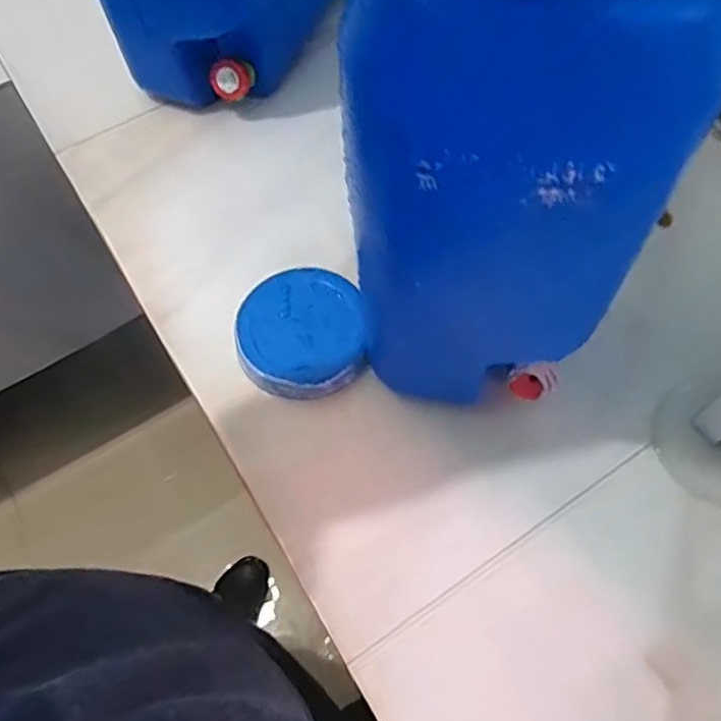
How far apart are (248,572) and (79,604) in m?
0.995

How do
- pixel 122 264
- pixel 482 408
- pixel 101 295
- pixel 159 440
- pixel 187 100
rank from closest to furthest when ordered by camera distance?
pixel 482 408 < pixel 122 264 < pixel 187 100 < pixel 101 295 < pixel 159 440

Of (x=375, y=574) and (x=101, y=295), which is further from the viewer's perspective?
(x=101, y=295)

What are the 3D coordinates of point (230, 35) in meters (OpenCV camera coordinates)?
(-0.136, -0.341, 0.666)

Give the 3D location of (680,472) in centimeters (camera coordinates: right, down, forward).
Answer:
(26.1, 9.1, 51.9)

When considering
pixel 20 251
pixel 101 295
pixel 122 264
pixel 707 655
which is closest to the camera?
pixel 707 655

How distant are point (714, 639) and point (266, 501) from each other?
0.375 metres

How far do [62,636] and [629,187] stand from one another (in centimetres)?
36.5

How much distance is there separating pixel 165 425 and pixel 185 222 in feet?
3.063

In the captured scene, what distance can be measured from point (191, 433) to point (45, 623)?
1222 millimetres

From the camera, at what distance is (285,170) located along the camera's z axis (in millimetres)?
671

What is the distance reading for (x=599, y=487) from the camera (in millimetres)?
517

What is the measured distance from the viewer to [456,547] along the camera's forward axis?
0.505 m

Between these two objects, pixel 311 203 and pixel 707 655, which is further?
pixel 311 203

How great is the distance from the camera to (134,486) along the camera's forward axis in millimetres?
1538

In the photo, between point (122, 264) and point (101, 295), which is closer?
point (122, 264)

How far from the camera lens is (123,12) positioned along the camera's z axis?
0.622 meters

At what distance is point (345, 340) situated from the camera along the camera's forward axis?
22.31 inches

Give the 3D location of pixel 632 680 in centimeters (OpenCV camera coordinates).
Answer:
(18.9, 22.2, 44.6)

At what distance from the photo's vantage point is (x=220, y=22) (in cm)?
64.9

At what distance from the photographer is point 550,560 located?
0.495 m

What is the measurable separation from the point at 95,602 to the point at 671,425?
17.67 inches

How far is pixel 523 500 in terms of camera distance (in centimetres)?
51.6
